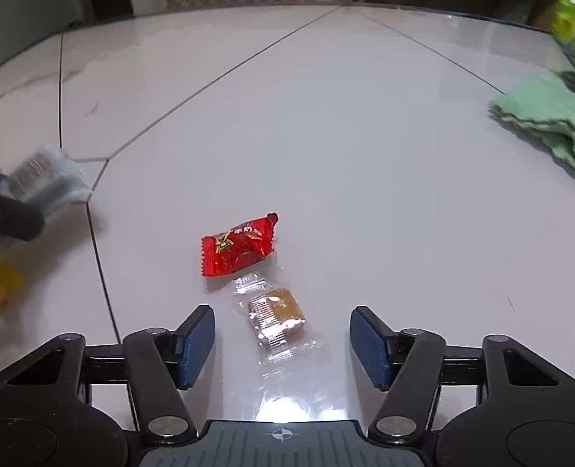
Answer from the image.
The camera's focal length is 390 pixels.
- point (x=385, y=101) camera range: 30.0 cm
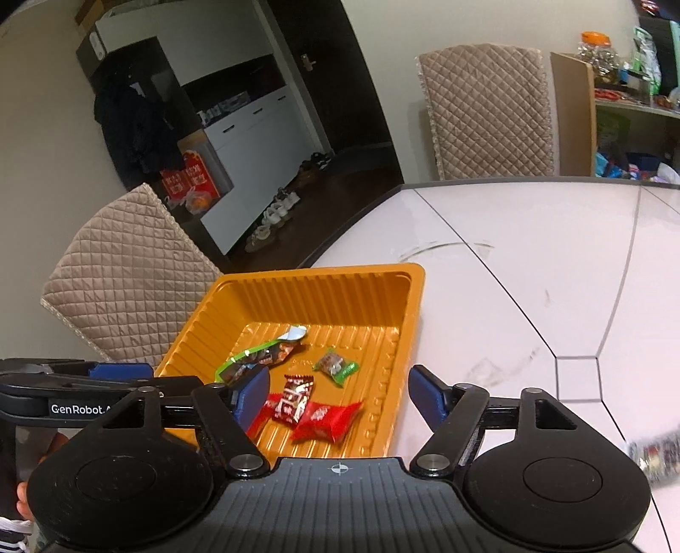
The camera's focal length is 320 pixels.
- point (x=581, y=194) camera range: 37.7 cm
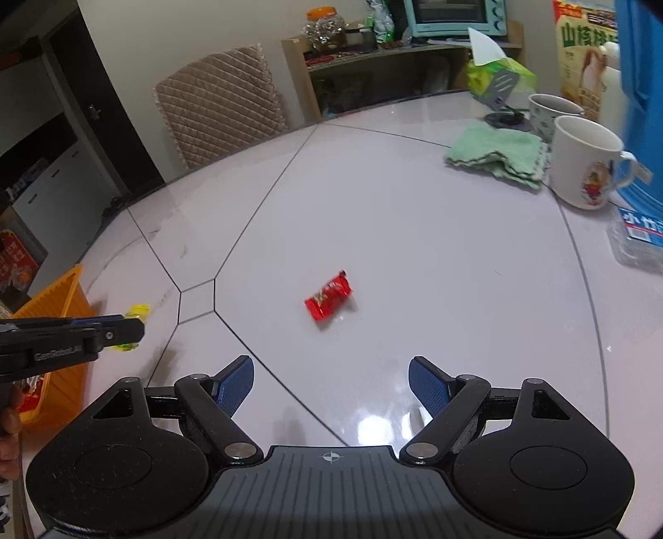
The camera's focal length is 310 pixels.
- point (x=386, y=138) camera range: 43.6 cm
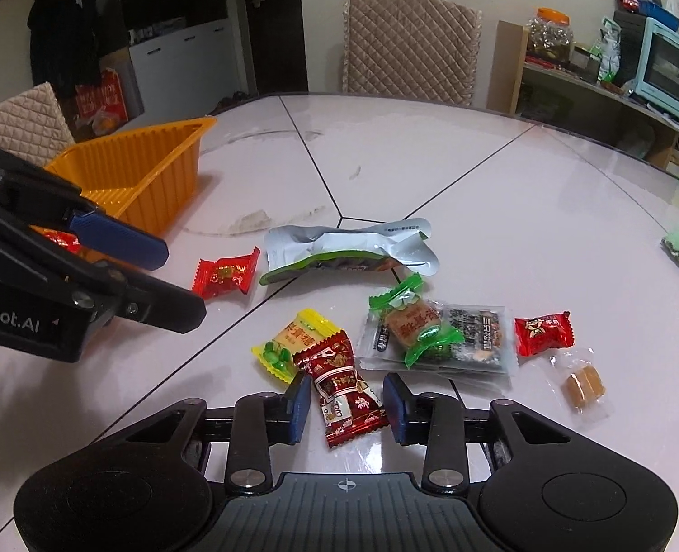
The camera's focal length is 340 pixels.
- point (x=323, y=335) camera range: 18.1 cm
